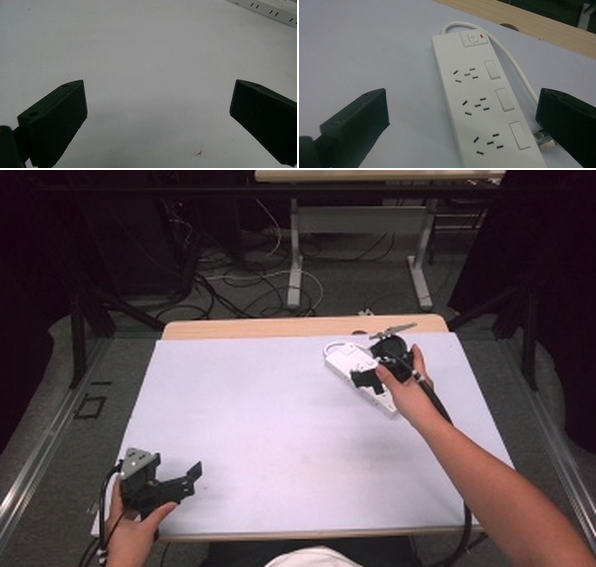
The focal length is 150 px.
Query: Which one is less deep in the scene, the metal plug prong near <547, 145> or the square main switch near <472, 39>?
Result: The metal plug prong
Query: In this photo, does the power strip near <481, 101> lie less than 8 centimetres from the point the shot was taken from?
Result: Nope
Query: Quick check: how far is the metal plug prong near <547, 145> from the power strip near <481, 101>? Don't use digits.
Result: Ten centimetres
